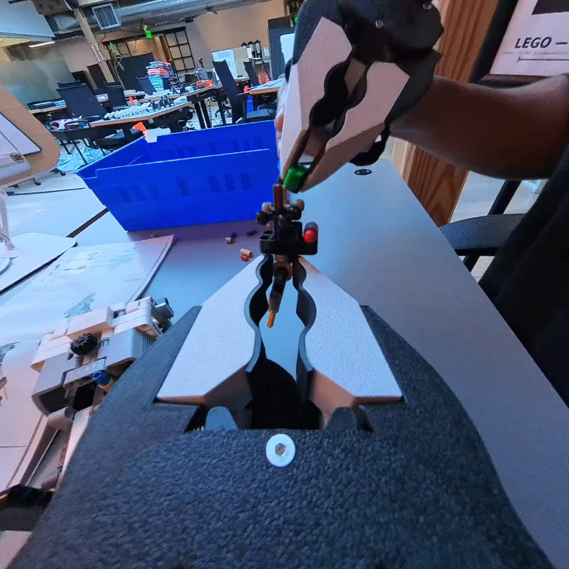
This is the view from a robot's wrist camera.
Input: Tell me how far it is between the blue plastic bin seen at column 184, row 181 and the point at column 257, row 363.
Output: 34.5 centimeters
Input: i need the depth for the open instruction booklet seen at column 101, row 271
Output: 32.6 centimeters
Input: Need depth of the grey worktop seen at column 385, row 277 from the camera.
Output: 25.9 centimeters
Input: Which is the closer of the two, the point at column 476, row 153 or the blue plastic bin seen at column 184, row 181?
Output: the point at column 476, row 153
